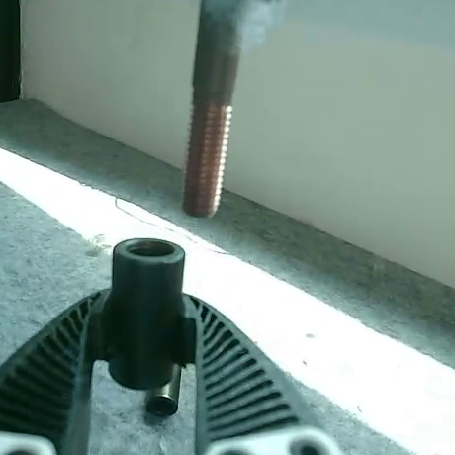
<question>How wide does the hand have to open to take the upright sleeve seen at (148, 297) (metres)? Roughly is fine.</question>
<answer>About 0.02 m across.</answer>
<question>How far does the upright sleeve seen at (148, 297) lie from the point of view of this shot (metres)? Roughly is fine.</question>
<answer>It's 0.10 m away.</answer>
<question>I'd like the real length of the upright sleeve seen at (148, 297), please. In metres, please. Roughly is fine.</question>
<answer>It's 0.04 m long.</answer>
